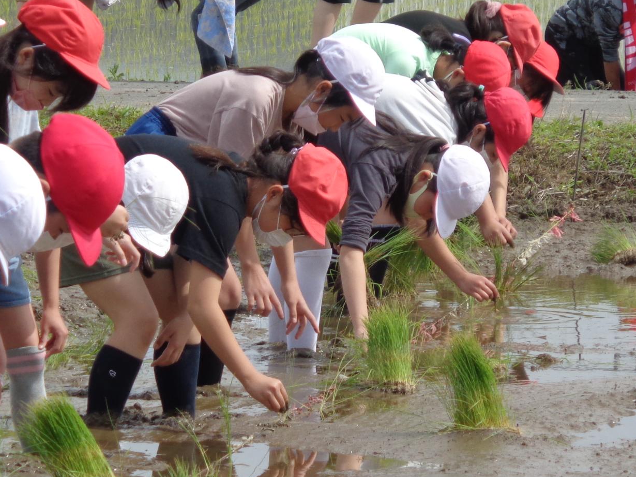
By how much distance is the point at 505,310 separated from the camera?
478 inches

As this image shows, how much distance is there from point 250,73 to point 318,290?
1829 mm

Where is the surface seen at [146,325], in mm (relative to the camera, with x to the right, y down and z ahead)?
(-534, 272, 8522)

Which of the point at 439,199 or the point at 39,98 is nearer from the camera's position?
the point at 39,98

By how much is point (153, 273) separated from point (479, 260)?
495 cm

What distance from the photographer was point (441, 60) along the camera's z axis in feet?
39.2

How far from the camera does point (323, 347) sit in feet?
36.2

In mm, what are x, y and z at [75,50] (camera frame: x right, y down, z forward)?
(-660, -512, 7447)

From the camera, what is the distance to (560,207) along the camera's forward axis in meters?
14.9

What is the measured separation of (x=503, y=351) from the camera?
10.7 meters

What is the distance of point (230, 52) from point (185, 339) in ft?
20.8

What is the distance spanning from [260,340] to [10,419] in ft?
8.01

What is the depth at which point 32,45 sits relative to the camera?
24.5 ft

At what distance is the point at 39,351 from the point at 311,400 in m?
1.67

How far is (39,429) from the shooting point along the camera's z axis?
755 cm

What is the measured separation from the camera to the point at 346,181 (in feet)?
27.3

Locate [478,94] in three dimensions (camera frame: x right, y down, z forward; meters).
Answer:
(0.66, -0.59, 11.22)

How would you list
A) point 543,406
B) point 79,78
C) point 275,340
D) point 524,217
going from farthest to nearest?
point 524,217
point 275,340
point 543,406
point 79,78

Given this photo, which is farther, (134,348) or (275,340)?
(275,340)

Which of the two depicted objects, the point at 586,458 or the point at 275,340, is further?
the point at 275,340

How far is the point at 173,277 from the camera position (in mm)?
8897

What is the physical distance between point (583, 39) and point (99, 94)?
12.6ft

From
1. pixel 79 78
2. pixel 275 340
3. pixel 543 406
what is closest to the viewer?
pixel 79 78
